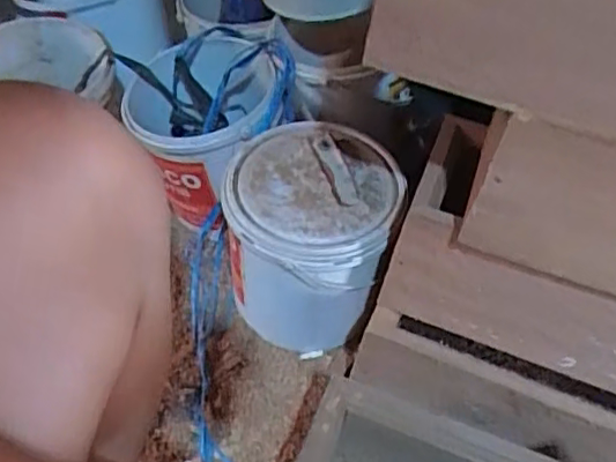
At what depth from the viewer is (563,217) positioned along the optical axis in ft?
1.485

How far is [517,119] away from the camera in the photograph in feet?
1.343

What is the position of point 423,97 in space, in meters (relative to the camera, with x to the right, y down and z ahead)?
(0.113, -0.130, 0.651)

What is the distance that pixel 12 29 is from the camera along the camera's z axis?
0.803 metres

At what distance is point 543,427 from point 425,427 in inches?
4.59

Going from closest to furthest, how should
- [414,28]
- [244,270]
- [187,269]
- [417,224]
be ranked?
[414,28], [417,224], [244,270], [187,269]

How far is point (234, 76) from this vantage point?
718 mm

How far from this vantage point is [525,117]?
40.6cm

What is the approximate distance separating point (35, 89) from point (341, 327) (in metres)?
0.440

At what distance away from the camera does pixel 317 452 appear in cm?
53.6

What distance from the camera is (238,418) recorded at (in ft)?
2.217

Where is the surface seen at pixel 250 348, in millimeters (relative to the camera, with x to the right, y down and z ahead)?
(-62, 125, 712)

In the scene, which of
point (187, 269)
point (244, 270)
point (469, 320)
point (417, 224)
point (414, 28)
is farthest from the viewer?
point (187, 269)

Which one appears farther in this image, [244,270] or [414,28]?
[244,270]

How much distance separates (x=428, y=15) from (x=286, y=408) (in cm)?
44.1

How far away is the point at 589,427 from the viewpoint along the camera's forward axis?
1.866 ft

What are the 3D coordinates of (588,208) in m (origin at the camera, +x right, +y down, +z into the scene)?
(0.185, -0.015, 0.438)

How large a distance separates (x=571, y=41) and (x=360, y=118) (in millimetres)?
343

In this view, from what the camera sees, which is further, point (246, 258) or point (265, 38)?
point (265, 38)

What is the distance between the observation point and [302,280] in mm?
617

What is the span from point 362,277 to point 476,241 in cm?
14.3

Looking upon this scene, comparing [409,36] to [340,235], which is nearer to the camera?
[409,36]

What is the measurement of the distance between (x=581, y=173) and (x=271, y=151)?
0.304 meters
